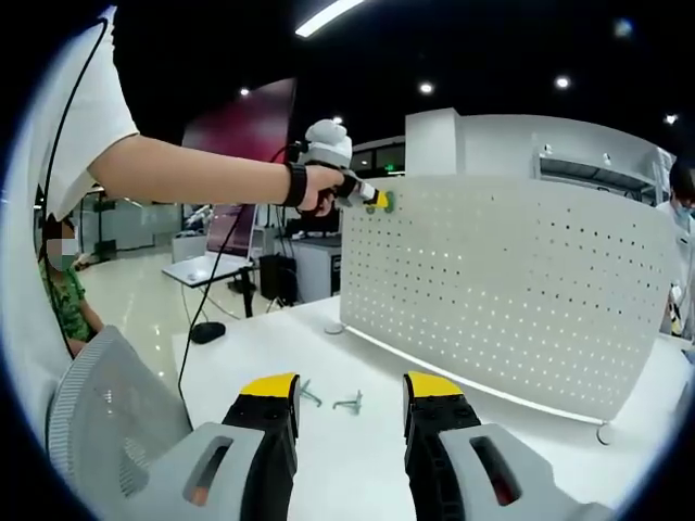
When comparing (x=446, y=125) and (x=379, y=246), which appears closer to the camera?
(x=379, y=246)

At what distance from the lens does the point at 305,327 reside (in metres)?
0.586

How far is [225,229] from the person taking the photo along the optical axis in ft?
2.731

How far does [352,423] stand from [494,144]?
303.0 centimetres

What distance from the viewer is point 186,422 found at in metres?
0.220

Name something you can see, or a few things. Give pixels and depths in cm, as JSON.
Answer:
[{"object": "white table", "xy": [325, 456], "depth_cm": 21.9}]

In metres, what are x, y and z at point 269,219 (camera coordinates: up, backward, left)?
(1.232, -5.446, 2.041)

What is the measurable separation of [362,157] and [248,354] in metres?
4.488

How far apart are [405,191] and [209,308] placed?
8.711 feet

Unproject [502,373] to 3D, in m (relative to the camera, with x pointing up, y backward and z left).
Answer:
(-0.185, -0.307, -0.265)

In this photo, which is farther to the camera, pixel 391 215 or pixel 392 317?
pixel 392 317

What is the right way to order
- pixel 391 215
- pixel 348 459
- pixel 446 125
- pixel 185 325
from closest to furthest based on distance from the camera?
pixel 348 459, pixel 391 215, pixel 185 325, pixel 446 125

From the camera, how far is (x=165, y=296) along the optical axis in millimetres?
2519

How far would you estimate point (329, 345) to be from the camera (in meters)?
0.504

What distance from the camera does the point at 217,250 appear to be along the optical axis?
851 millimetres

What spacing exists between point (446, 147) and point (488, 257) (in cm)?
260.5

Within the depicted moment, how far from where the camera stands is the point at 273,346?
476 millimetres

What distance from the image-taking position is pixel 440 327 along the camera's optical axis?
39.7 cm
